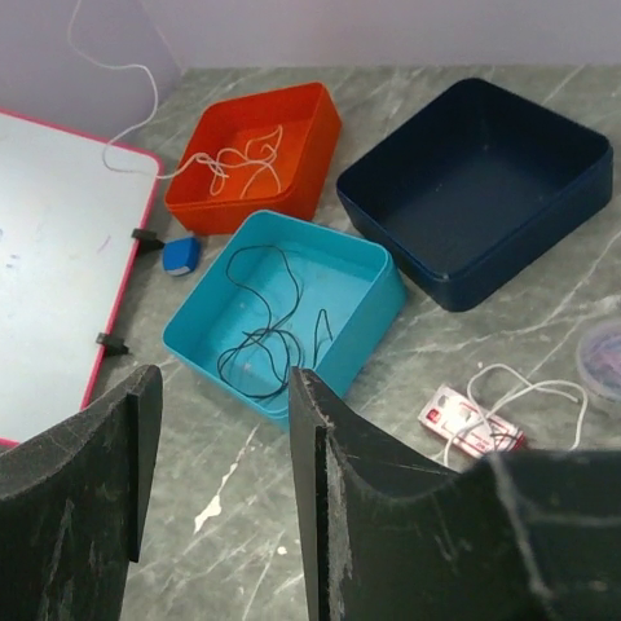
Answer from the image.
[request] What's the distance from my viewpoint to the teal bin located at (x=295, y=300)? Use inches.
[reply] 23.3 in.
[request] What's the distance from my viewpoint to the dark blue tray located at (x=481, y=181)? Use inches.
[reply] 22.1 in.
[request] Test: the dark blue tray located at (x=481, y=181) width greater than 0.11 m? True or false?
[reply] True.
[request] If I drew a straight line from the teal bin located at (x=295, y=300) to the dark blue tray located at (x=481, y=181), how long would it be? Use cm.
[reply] 22.2 cm.
